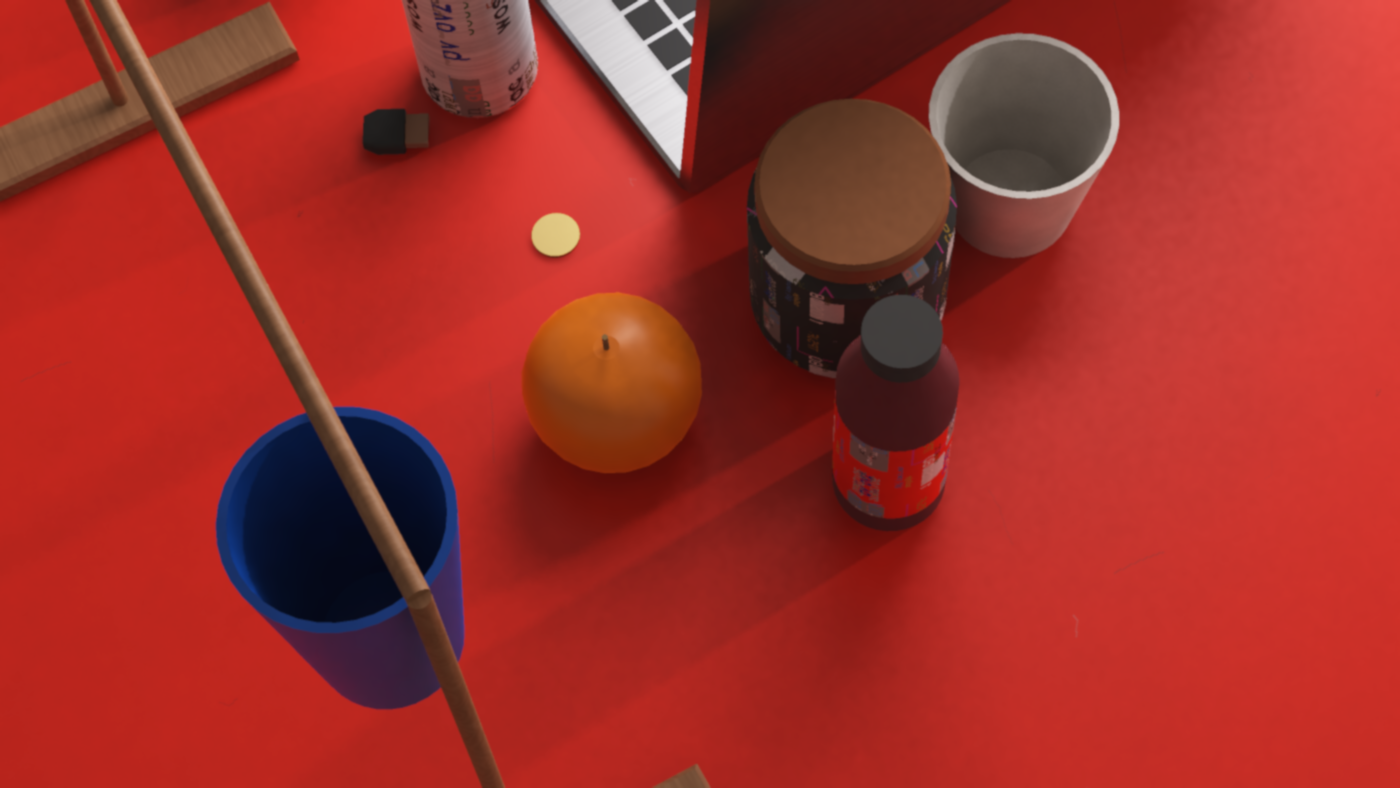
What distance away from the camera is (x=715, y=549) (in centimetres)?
108.1

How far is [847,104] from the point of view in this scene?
104.7 cm

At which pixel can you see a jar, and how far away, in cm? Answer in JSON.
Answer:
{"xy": [845, 226], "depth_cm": 102.4}

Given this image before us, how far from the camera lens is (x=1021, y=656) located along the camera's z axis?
1.06 m

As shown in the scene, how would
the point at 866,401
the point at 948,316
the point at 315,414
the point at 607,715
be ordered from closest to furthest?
1. the point at 315,414
2. the point at 866,401
3. the point at 607,715
4. the point at 948,316

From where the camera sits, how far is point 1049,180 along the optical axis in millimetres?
1141

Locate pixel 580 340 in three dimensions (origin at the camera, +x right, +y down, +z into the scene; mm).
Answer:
(-48, -22, 1047)

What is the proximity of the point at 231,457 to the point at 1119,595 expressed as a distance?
1.237 feet

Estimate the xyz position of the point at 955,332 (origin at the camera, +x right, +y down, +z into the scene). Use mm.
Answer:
(110, -26, 1118)

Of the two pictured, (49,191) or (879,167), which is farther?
(49,191)

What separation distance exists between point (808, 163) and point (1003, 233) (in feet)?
0.36

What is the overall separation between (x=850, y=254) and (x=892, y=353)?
0.08 metres

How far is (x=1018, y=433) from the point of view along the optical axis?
1.10 metres

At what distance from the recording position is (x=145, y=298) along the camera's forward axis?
1.14 metres

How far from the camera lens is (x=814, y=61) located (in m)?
1.09

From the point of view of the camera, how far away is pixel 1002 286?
44.32 inches

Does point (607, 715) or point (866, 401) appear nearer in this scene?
point (866, 401)

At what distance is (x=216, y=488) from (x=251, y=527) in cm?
36.2
